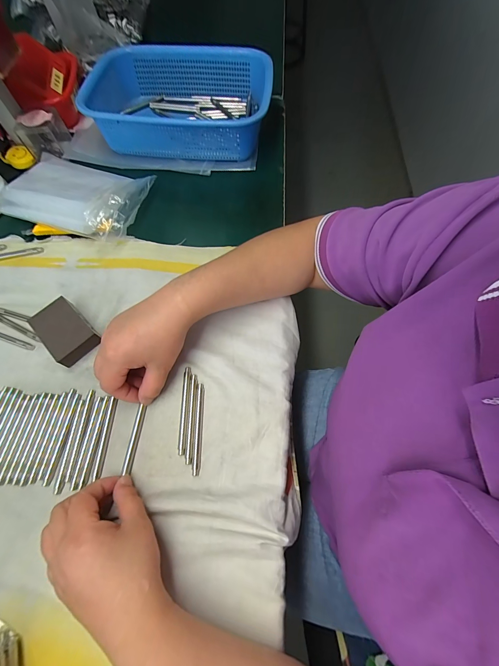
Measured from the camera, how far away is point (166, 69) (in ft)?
1.776

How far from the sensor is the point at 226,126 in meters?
0.419

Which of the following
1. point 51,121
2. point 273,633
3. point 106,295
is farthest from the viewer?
point 51,121

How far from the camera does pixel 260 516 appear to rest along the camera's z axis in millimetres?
272

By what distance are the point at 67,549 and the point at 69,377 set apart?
0.606 feet

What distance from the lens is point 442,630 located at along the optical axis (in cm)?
17.1

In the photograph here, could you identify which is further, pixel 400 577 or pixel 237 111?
pixel 237 111

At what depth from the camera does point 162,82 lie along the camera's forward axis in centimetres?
55.4

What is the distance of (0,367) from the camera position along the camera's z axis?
1.166 feet

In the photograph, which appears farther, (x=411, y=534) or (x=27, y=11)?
(x=27, y=11)

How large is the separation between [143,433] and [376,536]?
0.775 feet

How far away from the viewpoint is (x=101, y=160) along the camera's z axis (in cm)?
50.0

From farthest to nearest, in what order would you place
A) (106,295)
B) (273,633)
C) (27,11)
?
1. (27,11)
2. (106,295)
3. (273,633)

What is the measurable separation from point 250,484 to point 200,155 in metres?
0.495

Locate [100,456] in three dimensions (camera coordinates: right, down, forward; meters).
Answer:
(-0.156, 0.130, 0.304)

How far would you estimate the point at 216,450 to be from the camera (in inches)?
11.91

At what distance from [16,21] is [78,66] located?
0.244 metres

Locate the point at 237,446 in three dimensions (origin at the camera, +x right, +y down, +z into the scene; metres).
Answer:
(-0.013, 0.118, 0.303)

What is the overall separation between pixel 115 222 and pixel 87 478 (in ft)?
1.051

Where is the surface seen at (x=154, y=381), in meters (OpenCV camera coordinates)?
(-0.100, 0.051, 0.305)

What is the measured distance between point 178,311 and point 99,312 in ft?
0.509

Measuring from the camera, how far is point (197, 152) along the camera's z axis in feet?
1.575

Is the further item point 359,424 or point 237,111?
point 237,111
